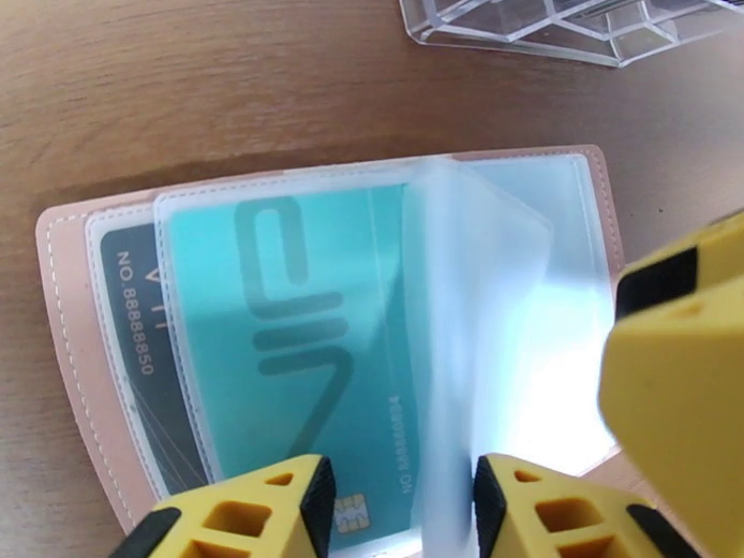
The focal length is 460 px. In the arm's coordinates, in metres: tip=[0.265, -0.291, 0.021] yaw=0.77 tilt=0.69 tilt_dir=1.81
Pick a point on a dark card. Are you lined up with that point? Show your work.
Dark card: pixel (134, 336)
Going straight down, the gripper lands at: (403, 450)
Gap right in the picture ≈ -0.061 m
Gap up in the picture ≈ 0.027 m
Picture right, in the arm's axes = (cos(yaw), sin(yaw)) = (cos(0.77), sin(0.77)) = (0.718, 0.696)
Picture up, in the arm's axes = (-sin(yaw), cos(yaw)) = (-0.696, 0.718)
Move = gap right × picture right + gap up × picture up = -0.061 × (0.718, 0.696) + 0.027 × (-0.696, 0.718) = (-0.063, -0.023) m
Goal = tip + move = (0.265, -0.291) + (-0.063, -0.023) = (0.202, -0.314) m
Distance to move = √((-0.063)² + (-0.023)²) = 0.067 m
Lined up (within 0.02 m)? 0.067 ≥ 0.02, so no
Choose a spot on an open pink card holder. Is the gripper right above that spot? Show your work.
Open pink card holder: pixel (63, 336)
Going straight down, the gripper lands at: (403, 450)
Gap right in the picture ≈ -0.081 m
Gap up in the picture ≈ 0.026 m
Picture right, in the arm's axes = (cos(yaw), sin(yaw)) = (cos(0.77), sin(0.77)) = (0.718, 0.696)
Picture up, in the arm's axes = (-sin(yaw), cos(yaw)) = (-0.696, 0.718)
Move = gap right × picture right + gap up × picture up = -0.081 × (0.718, 0.696) + 0.026 × (-0.696, 0.718) = (-0.076, -0.038) m
Goal = tip + move = (0.265, -0.291) + (-0.076, -0.038) = (0.189, -0.329) m
Distance to move = √((-0.076)² + (-0.038)²) = 0.085 m
Lined up (within 0.02 m)? 0.085 ≥ 0.02, so no
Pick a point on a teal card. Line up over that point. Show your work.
Teal card: pixel (288, 336)
Going straight down, the gripper lands at: (403, 450)
Gap right in the picture ≈ -0.027 m
Gap up in the picture ≈ 0.029 m
Picture right, in the arm's axes = (cos(yaw), sin(yaw)) = (cos(0.77), sin(0.77)) = (0.718, 0.696)
Picture up, in the arm's axes = (-sin(yaw), cos(yaw)) = (-0.696, 0.718)
Move = gap right × picture right + gap up × picture up = -0.027 × (0.718, 0.696) + 0.029 × (-0.696, 0.718) = (-0.040, 0.002) m
Goal = tip + move = (0.265, -0.291) + (-0.040, 0.002) = (0.225, -0.289) m
Distance to move = √((-0.040)² + 0.002²) = 0.040 m
Lined up to begin with (within 0.02 m)? 0.040 ≥ 0.02, so no
